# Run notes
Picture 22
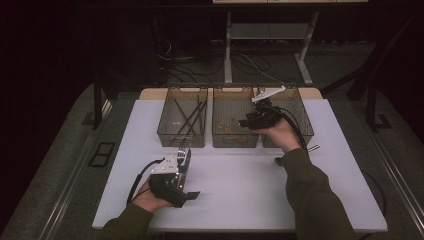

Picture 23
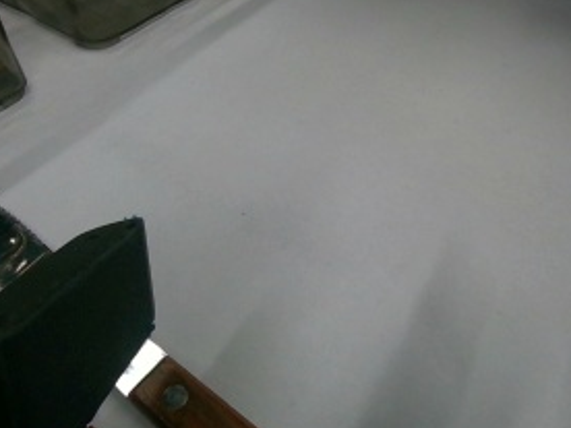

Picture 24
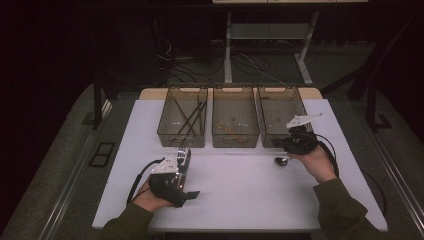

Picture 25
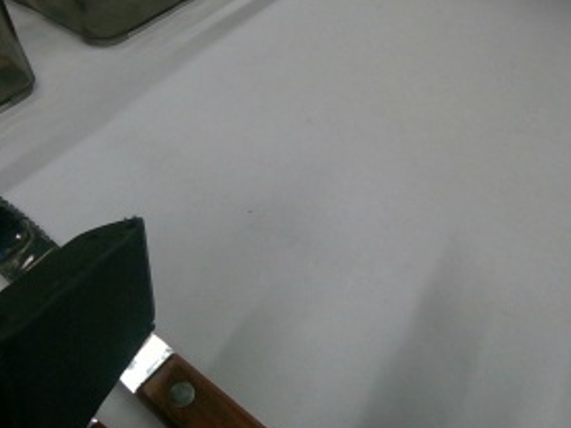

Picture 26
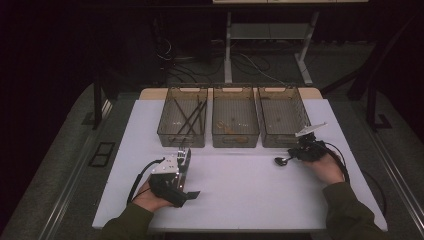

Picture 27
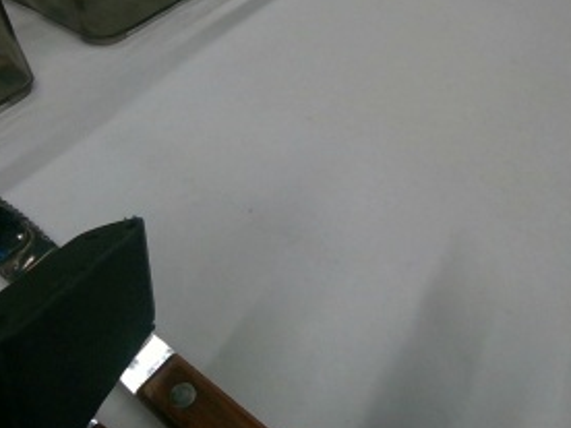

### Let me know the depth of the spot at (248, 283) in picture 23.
Around 139 mm

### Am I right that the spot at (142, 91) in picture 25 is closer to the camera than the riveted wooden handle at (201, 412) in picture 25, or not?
No

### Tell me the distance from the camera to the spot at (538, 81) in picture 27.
Around 212 mm

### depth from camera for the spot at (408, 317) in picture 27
Around 134 mm

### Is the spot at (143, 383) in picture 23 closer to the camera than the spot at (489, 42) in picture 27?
Yes

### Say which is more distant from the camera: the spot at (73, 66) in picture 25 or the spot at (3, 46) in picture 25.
The spot at (73, 66) in picture 25

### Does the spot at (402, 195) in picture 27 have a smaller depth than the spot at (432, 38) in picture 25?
Yes

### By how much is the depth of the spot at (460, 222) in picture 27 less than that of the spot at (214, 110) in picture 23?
25 mm

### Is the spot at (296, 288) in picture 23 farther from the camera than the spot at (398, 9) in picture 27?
No

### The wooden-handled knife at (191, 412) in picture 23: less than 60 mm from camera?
No

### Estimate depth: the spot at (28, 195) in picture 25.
Around 151 mm

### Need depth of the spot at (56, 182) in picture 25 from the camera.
Around 154 mm

